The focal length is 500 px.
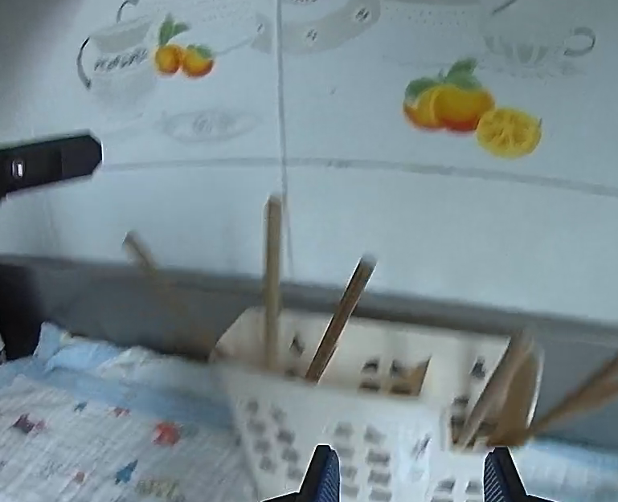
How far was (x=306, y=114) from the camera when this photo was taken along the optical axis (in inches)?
14.96

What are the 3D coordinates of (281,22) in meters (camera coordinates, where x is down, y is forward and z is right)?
(-0.178, 0.359, -0.028)

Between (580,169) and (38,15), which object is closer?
(580,169)

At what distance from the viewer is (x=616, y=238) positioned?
0.314 m

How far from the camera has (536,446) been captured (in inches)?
13.92

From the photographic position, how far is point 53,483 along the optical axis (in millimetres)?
377

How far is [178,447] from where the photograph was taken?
0.411m

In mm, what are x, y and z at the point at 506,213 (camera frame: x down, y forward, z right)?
(-31, 345, 144)

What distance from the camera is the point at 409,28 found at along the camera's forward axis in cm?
32.4

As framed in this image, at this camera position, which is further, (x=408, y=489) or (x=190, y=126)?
(x=190, y=126)

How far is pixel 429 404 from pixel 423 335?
0.068 metres

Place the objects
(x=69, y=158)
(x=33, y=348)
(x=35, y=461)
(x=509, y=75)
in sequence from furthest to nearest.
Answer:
(x=33, y=348) → (x=35, y=461) → (x=509, y=75) → (x=69, y=158)

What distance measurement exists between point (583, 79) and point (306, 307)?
11.08 inches

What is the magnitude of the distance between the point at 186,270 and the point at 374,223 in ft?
0.670

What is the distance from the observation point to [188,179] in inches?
17.65

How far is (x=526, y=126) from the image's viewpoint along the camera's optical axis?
1.035 ft

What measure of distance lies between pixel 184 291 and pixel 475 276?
0.268 meters

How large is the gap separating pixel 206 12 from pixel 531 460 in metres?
0.459

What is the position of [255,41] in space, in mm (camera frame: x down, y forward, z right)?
(-169, 373, -49)

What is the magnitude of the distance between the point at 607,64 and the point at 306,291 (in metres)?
0.300

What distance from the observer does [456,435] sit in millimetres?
250

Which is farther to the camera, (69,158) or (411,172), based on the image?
(411,172)

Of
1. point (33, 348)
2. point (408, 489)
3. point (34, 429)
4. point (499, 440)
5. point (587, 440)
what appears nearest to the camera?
point (499, 440)
